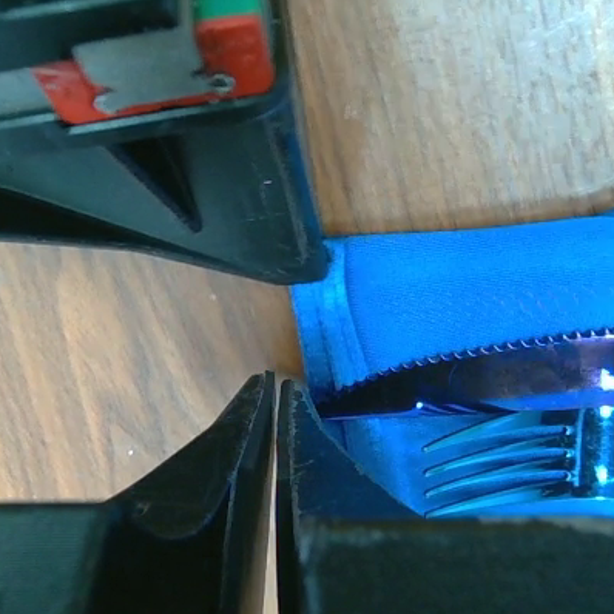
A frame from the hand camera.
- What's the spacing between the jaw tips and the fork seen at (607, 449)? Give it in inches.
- approx 3.1 in
